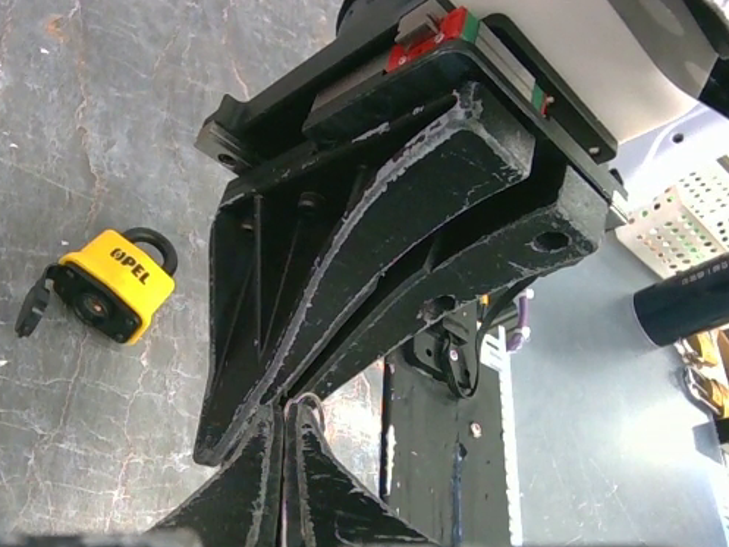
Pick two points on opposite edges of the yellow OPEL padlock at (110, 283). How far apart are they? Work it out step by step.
Physical size ≈ 6.2 cm
Opposite edges: (40, 279), (173, 288)
Apparent size = √((173 − 40)² + (288 − 279)²) = 133 px
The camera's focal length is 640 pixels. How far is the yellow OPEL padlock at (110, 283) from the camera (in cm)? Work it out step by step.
Distance from the camera = focal length × physical size ÷ apparent size = 640 × 6.2 ÷ 133 = 29.8 cm
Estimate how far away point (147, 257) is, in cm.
34.4
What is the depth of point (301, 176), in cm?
16.5
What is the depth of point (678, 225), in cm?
73.1
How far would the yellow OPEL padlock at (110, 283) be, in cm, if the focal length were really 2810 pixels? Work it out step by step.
Distance from the camera = focal length × physical size ÷ apparent size = 2810 × 6.2 ÷ 133 = 131.0 cm
